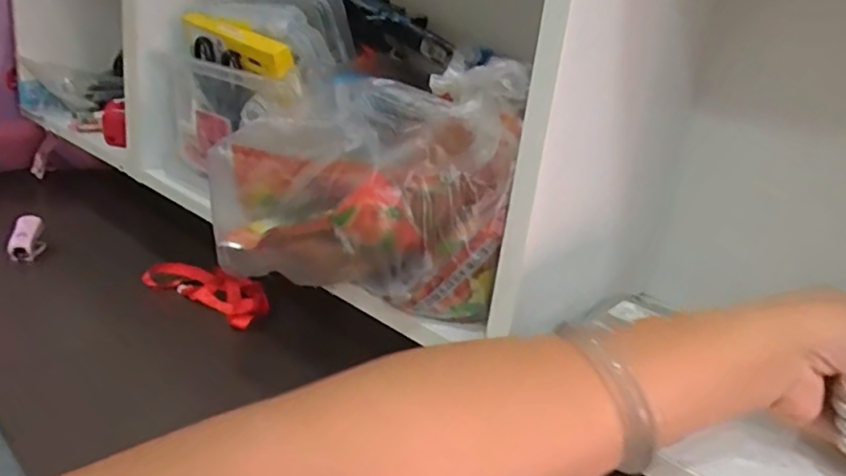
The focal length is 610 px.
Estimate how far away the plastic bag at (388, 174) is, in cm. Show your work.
Endpoints: (208, 172), (513, 172)
Actual size ≈ 21.0 cm
Size in the image = 513 - 208 = 305 px
Distance = focal length * actual size / size in the image = 610 * 21.0 / 305 = 42.0 cm
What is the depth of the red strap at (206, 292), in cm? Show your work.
Endpoints: (158, 263), (266, 314)
Actual size ≈ 13.5 cm
Size in the image = sqrt((266 - 158)^2 + (314 - 263)^2) = 119 px
Distance = focal length * actual size / size in the image = 610 * 13.5 / 119 = 69.2 cm
